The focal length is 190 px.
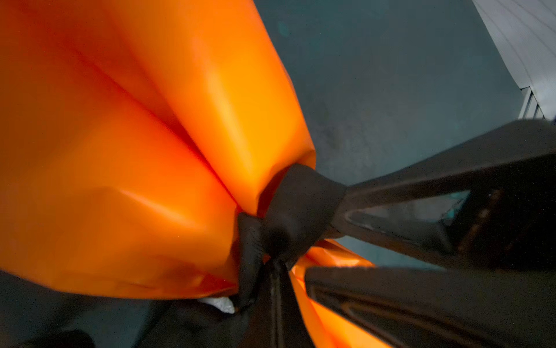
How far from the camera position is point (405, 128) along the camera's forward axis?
232 mm

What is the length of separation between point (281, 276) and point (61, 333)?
0.121 meters

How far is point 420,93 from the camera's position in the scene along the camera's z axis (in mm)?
252

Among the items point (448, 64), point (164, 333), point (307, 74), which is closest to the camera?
point (164, 333)

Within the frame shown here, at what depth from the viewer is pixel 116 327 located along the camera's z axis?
0.364 feet

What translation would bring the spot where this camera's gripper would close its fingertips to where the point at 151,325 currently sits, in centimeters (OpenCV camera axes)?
(-7.4, 3.7, 2.3)

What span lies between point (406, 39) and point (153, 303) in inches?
14.34

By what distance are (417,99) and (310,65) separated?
0.159m

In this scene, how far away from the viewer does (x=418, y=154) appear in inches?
9.29

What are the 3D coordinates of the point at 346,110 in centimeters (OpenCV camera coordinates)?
(7.2, -5.5, 19.8)

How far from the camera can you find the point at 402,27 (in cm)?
25.3

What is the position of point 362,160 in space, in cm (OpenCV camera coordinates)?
(9.0, -0.8, 20.0)

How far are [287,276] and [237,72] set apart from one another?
0.078 m

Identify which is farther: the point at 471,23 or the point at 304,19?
the point at 471,23

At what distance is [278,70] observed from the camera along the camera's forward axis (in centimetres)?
7.7

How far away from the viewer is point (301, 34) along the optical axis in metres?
0.186

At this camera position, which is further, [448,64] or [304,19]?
[448,64]

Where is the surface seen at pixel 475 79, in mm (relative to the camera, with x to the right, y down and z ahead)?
(323, -134, 314)

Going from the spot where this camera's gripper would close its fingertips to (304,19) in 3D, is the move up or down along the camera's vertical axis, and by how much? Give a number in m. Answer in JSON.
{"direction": "up", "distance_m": 0.187}

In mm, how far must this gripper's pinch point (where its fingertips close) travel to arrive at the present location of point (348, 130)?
154

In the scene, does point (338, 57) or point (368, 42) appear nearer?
point (338, 57)

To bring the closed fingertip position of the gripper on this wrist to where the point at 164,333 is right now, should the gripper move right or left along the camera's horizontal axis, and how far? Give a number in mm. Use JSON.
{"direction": "left", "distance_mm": 64}

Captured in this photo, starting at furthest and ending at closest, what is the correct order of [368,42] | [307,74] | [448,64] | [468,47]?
[468,47] → [448,64] → [368,42] → [307,74]

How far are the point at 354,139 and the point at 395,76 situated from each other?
106mm

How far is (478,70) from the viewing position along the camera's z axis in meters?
0.322

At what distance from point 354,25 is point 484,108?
27.6 centimetres

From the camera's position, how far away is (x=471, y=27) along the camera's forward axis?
0.330m
